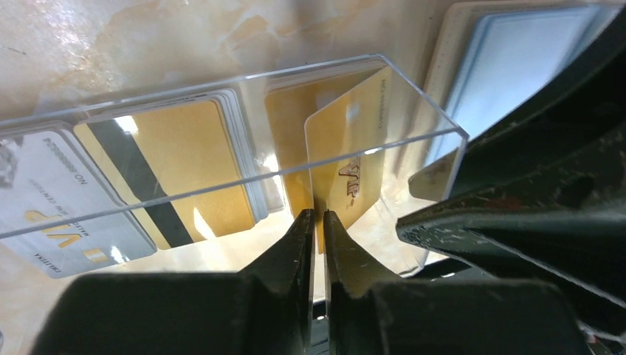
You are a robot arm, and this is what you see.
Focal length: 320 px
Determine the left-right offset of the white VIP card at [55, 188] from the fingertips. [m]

left: 0.12

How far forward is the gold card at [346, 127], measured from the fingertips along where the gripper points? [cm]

2

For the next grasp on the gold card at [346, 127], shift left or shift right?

right

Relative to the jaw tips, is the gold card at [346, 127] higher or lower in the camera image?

higher

